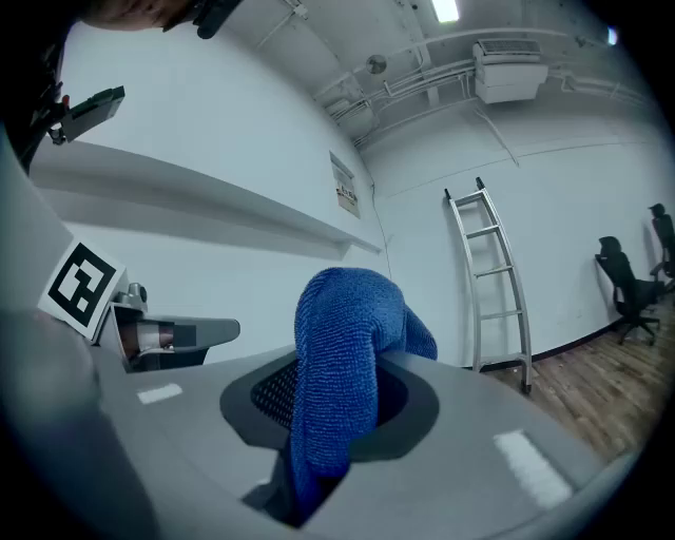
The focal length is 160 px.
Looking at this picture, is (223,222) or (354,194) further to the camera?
(354,194)

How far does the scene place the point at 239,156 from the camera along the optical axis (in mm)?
496

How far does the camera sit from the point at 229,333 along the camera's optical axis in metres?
0.147

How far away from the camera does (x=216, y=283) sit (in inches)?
20.20

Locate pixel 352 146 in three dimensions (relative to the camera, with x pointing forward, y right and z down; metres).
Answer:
(1.771, 0.207, -1.544)

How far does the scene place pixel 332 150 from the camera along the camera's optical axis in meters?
1.226

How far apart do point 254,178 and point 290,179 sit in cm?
21.4

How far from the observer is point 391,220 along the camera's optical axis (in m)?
1.741

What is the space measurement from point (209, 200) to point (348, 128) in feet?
6.328

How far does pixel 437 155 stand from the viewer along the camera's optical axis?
1433 mm

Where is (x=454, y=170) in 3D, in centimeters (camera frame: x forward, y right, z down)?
(135.1, 127.7, -103.9)

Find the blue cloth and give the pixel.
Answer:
[335,360]

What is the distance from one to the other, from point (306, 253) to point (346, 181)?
0.885 meters

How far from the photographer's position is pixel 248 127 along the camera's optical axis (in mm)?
538

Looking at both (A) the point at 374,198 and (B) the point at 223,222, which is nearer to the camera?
(B) the point at 223,222

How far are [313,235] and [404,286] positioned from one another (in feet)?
3.814

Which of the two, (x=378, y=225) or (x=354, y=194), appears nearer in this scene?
(x=354, y=194)

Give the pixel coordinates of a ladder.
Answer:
(495, 280)

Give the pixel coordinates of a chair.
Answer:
(622, 288)

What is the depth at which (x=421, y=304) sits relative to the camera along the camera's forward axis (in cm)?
154.9
